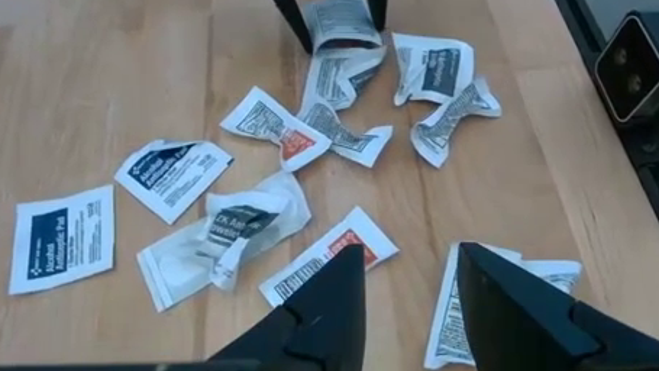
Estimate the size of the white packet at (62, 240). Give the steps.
True size ≈ 5.3 cm
Edge pixels: (13, 251), (114, 229)
Size in the image = √((114 − 13)² + (251 − 229)²) = 103 px
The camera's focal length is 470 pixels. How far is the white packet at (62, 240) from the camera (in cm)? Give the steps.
Distance from the camera = focal length × true size ÷ size in the image = 470 × 5.3 ÷ 103 = 24.2 cm
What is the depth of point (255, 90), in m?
0.279
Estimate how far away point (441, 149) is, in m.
0.253
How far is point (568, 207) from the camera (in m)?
0.235
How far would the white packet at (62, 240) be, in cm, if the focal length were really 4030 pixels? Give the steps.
Distance from the camera = focal length × true size ÷ size in the image = 4030 × 5.3 ÷ 103 = 207.4 cm
